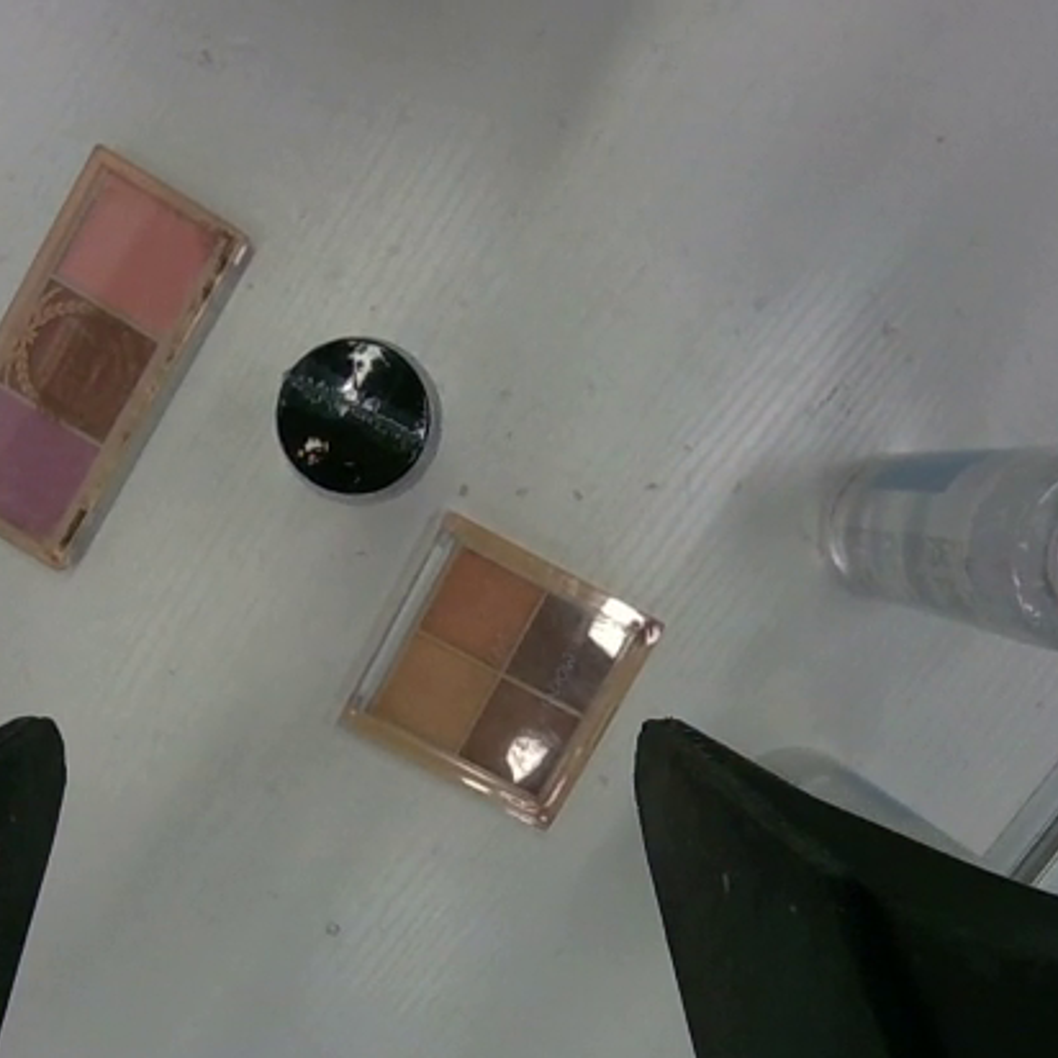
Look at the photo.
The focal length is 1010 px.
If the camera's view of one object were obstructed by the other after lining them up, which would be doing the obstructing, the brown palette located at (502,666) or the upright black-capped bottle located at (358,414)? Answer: the upright black-capped bottle
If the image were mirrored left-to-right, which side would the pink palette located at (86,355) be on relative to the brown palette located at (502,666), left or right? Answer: right
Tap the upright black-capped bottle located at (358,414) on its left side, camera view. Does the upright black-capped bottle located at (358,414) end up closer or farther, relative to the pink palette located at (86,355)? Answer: farther
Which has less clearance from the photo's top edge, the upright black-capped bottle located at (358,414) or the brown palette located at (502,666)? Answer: the upright black-capped bottle
